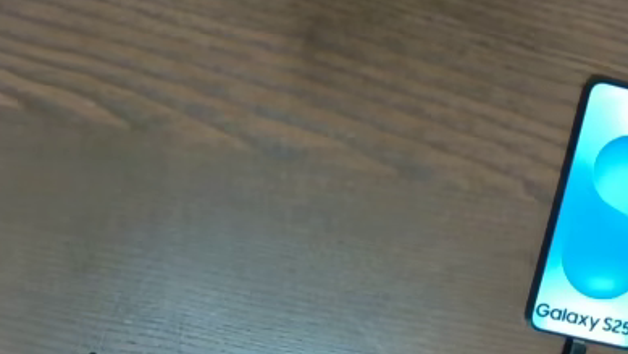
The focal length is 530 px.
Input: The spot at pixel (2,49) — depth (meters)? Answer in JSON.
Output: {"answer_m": 0.309}
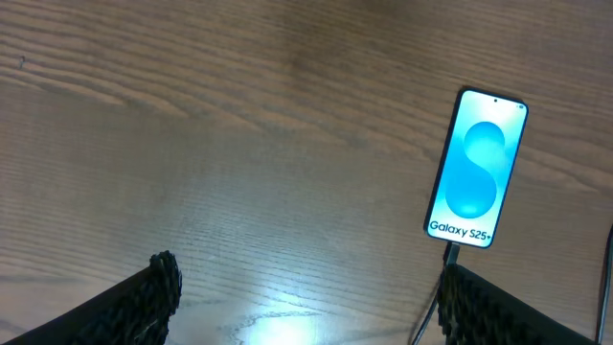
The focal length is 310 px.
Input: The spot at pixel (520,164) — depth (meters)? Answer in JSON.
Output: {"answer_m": 0.333}
